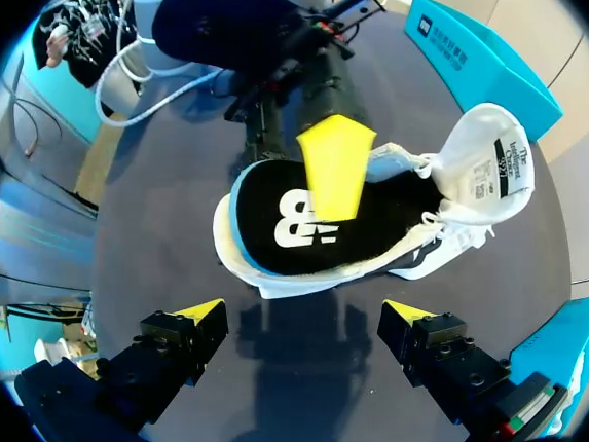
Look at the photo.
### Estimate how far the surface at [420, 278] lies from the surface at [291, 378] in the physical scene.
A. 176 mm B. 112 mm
A. 176 mm

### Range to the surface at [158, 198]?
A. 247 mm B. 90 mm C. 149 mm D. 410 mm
A. 247 mm

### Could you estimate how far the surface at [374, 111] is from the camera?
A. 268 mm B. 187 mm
A. 268 mm

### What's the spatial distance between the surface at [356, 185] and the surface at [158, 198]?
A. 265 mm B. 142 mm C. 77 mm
A. 265 mm

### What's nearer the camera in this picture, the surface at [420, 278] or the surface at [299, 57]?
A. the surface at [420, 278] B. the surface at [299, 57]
B. the surface at [299, 57]

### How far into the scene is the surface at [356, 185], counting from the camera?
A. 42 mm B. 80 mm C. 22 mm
B. 80 mm

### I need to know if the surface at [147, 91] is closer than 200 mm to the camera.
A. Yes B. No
B. No

